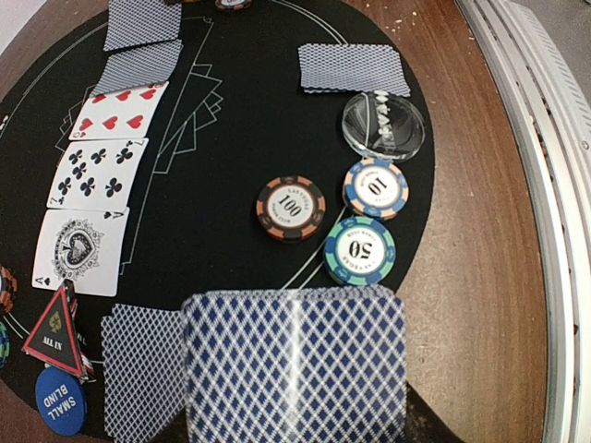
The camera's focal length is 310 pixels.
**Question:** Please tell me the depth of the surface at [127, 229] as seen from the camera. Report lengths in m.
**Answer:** 0.184

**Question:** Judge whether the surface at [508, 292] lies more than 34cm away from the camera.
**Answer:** Nope

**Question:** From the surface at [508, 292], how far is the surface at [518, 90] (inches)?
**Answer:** 8.1

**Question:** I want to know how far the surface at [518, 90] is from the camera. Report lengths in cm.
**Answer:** 23.7

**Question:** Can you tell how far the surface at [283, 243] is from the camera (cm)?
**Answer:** 18.1

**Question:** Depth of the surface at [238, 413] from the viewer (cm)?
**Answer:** 6.2

